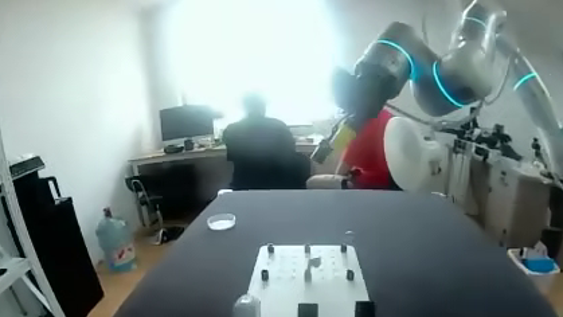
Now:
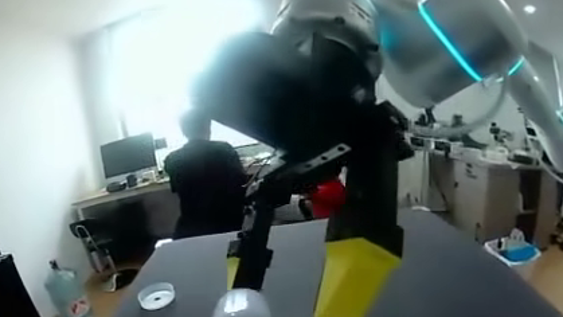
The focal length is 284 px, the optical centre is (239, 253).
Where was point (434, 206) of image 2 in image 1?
[469, 209]
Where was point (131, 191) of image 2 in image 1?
[187, 154]
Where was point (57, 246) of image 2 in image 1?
[109, 198]
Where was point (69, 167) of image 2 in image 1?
[127, 126]
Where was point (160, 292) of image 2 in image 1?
[225, 220]
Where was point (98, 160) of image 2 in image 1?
[157, 123]
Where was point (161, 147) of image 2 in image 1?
[219, 117]
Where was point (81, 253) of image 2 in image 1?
[131, 207]
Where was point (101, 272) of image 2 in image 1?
[148, 226]
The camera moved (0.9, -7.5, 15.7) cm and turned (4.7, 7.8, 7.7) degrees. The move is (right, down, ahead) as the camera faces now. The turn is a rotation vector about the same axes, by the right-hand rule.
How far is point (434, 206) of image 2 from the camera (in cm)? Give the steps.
In image 1: (469, 209)
Lens distortion: too large to triangulate
Depth ≈ 185.9 cm
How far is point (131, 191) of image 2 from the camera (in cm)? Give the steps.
In image 1: (187, 154)
Lens distortion: too large to triangulate
Depth ≈ 201.9 cm
